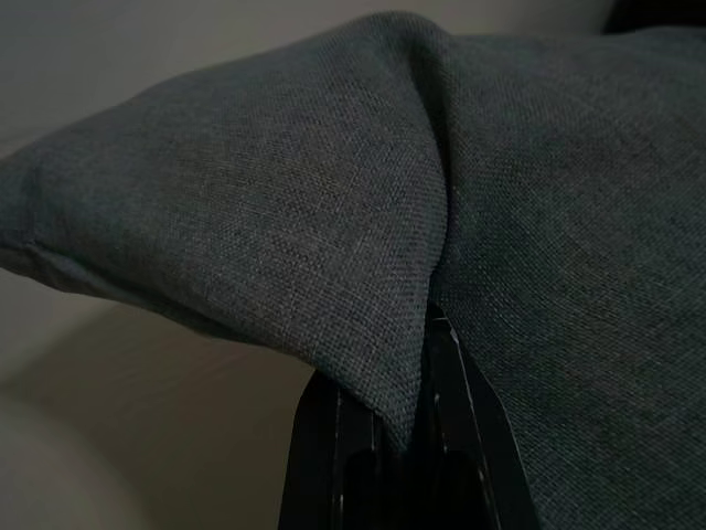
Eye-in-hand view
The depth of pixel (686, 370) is 3.2in.
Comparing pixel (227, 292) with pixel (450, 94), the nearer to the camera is pixel (227, 292).
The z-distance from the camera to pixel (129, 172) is 4.4in.
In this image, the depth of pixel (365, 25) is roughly 4.9in.
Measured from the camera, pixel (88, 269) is 4.7in away.
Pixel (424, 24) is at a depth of 4.6in.
